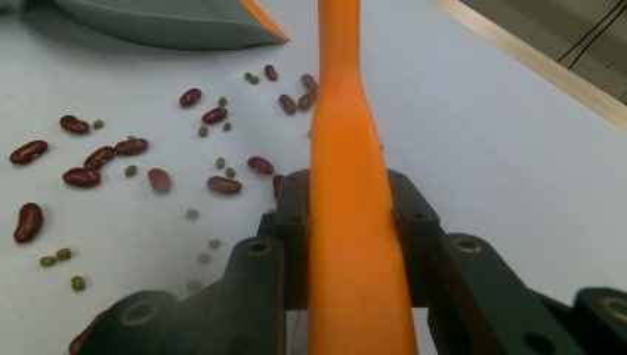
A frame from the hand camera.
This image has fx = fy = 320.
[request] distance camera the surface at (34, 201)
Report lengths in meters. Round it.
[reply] 0.14m from the camera.
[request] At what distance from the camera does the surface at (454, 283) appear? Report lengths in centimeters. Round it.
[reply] I'd estimate 6cm.
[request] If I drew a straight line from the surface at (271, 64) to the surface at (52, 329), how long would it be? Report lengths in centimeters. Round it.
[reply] Around 18cm, point to point.
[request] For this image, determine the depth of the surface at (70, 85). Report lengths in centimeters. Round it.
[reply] The camera is 18cm from the surface at (70, 85).
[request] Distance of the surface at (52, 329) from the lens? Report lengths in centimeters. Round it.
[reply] 11cm from the camera.
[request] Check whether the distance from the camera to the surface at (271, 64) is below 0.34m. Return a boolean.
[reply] True
